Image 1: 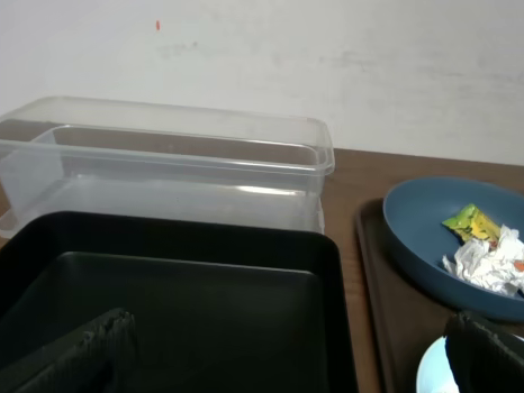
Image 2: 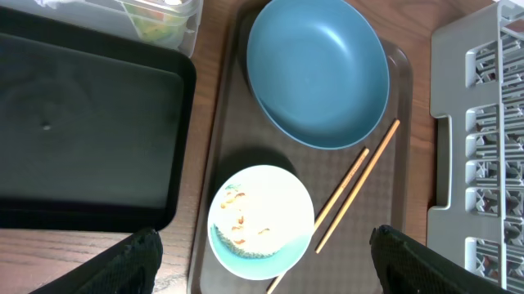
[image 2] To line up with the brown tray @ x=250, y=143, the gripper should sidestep left.
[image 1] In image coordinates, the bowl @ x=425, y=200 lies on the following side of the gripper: right.
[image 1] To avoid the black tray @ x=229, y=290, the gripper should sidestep right.
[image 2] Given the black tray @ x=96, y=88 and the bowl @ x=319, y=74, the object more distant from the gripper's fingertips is the bowl.
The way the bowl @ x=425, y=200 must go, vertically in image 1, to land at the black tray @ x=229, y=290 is down.
